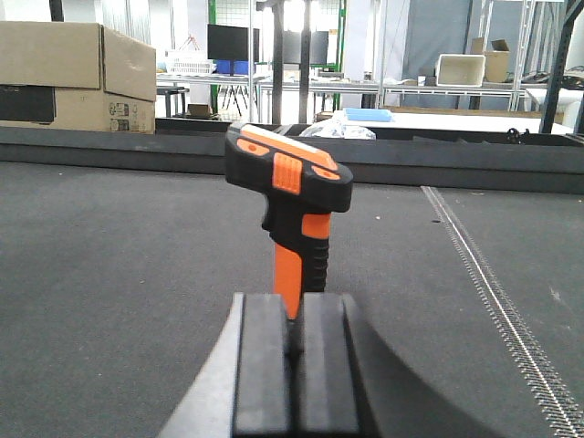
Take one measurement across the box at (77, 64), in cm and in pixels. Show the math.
Actual span ≈ 22.0 cm
Edge pixels: (75, 128), (79, 23)
Span in the image = √((79 - 75)² + (128 - 23)²) = 105 px
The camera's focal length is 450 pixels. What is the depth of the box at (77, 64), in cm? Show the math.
Depth = focal length × actual span / span in the image = 450 × 22.0 / 105 = 94.3 cm
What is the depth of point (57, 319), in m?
0.429
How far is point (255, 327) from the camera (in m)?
0.097
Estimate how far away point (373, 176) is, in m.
0.916
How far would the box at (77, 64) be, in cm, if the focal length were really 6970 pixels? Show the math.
Depth = focal length × actual span / span in the image = 6970 × 22.0 / 105 = 1460.4 cm
